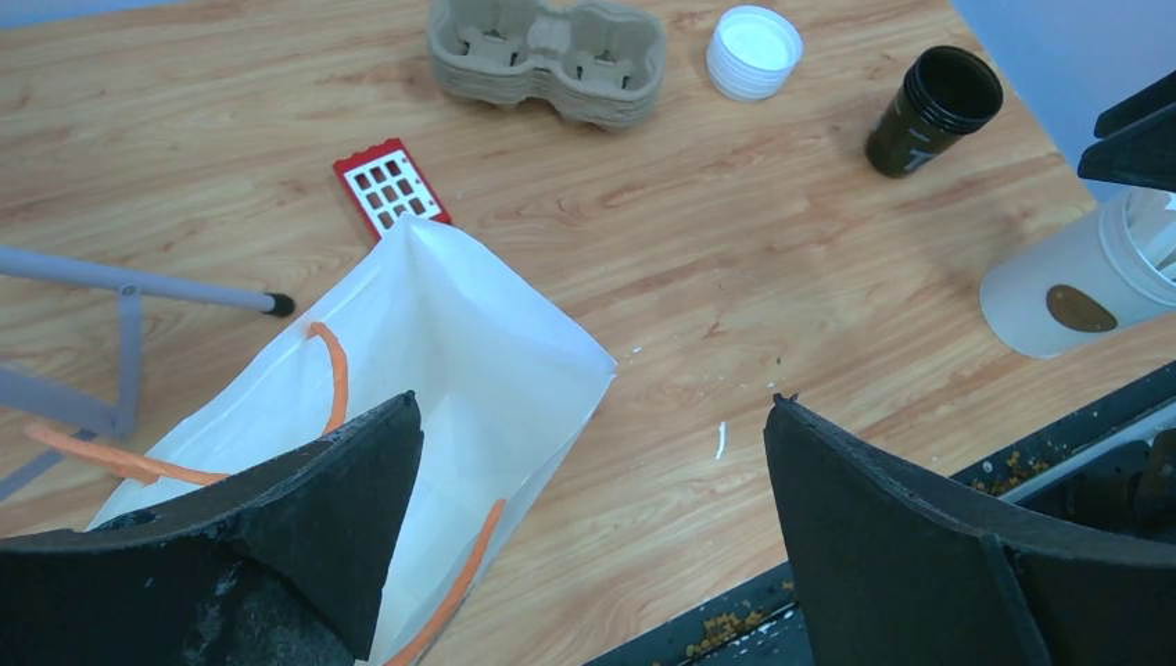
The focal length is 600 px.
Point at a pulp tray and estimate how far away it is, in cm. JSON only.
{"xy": [548, 47], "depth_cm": 53.4}
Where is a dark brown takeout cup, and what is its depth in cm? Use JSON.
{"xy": [936, 110], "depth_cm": 54.9}
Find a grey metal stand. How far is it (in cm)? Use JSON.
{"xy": [126, 285], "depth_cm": 33.8}
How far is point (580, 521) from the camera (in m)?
0.478
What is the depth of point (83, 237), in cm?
49.5
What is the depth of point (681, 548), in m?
0.483
